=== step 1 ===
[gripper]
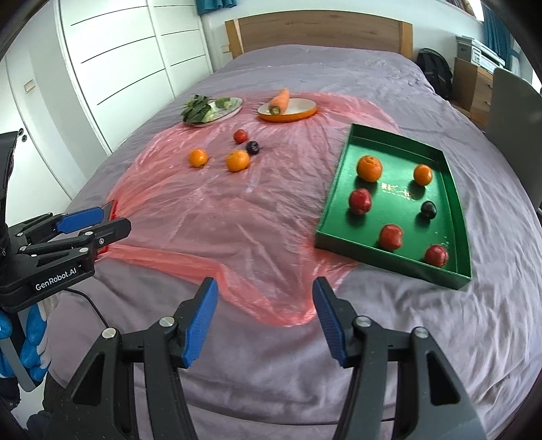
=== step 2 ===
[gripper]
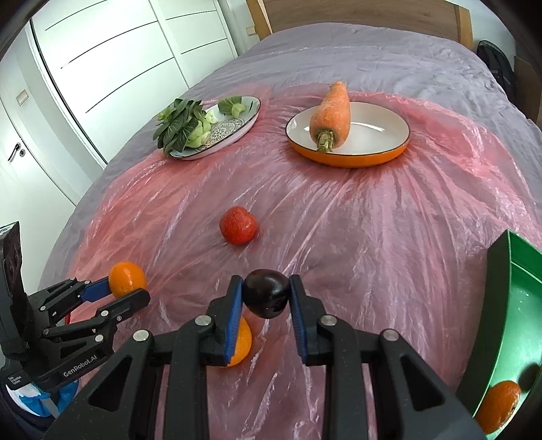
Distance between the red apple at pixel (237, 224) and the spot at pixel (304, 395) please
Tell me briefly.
Approximately 5.7 inches.
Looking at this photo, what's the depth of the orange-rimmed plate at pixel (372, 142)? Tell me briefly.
That's 8.4 inches.
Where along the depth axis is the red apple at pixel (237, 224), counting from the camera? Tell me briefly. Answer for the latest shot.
7.0 inches or so.
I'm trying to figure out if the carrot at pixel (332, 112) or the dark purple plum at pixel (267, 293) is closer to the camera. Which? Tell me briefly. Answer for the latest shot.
Going with the dark purple plum.
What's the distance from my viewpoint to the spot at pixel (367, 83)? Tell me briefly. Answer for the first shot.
Roughly 26.7 inches from the viewpoint.
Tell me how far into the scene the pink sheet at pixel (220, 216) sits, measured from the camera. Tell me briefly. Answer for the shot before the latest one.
It's 12.1 inches away.
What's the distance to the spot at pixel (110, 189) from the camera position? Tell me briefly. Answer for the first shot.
About 17.5 inches from the camera.
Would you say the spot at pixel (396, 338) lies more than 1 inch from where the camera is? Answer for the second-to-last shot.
yes
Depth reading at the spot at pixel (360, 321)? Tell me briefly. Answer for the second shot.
Around 4.6 inches.
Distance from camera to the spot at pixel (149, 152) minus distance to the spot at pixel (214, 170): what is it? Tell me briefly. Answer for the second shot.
Just about 5.0 inches.
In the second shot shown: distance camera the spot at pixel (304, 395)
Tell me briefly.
Around 4.0 inches.
